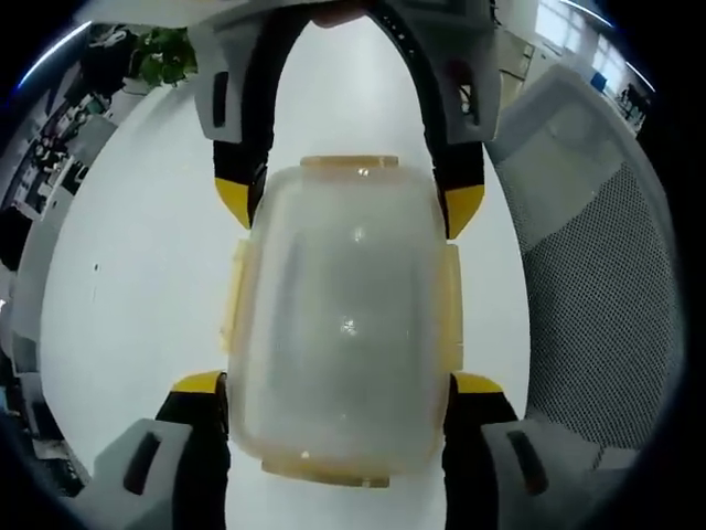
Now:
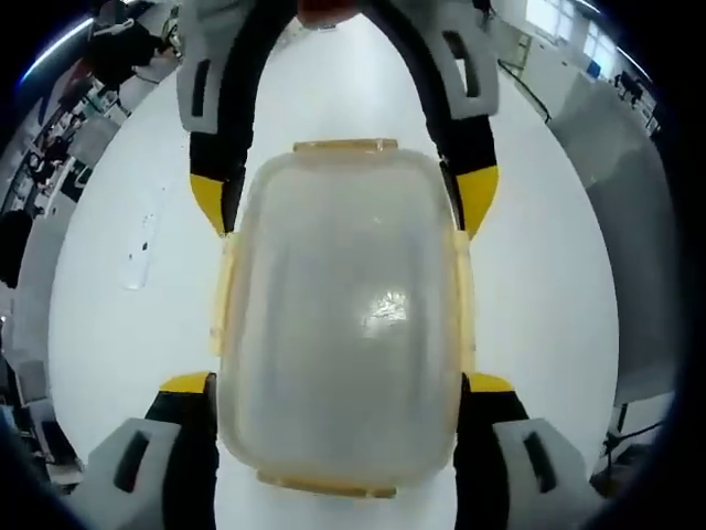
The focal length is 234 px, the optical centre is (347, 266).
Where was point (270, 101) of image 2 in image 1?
[186, 143]
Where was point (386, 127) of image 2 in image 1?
hidden
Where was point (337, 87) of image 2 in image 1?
hidden
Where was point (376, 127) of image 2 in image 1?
hidden
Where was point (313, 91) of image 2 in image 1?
hidden
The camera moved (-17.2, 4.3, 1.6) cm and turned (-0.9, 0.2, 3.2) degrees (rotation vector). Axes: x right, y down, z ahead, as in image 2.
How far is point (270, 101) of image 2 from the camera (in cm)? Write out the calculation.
Same point in image 1: (186, 143)
Lens distortion: too large to triangulate
Depth ≈ 26.3 cm
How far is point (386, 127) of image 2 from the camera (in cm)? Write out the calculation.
Same point in image 1: hidden, so can't triangulate
Depth ≈ 21.8 cm
